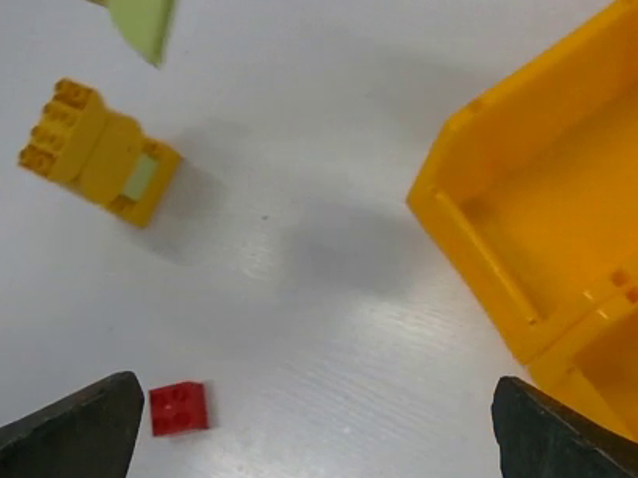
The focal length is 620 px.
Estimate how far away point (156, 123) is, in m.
0.48
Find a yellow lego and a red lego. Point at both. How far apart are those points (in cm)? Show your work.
Yellow lego: at (88, 148), depth ≈ 38.8 cm
Red lego: at (178, 409), depth ≈ 40.2 cm
Difference across the image ≈ 17.5 cm
Depth difference = 40.2 − 38.8 = 1.4 cm
Distance = √(difference across the image² + depth difference²) = √(17.5² + 1.4²) = 17.6 cm
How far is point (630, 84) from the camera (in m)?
0.36
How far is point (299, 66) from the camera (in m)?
0.44
